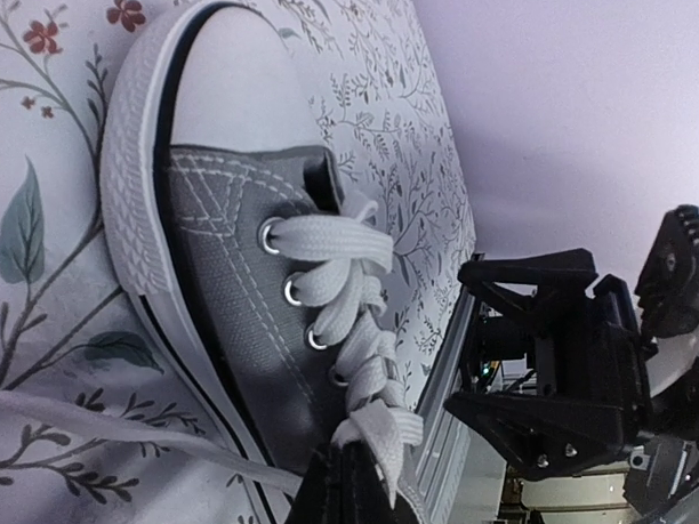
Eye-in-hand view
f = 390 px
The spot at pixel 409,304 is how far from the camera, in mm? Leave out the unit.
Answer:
304
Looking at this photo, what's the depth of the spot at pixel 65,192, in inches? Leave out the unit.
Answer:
3.3
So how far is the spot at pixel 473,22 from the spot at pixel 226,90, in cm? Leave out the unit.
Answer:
59.7
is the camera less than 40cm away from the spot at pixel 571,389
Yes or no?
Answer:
yes
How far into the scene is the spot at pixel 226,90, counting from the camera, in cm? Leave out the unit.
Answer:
8.8
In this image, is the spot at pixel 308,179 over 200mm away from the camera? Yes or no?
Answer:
no
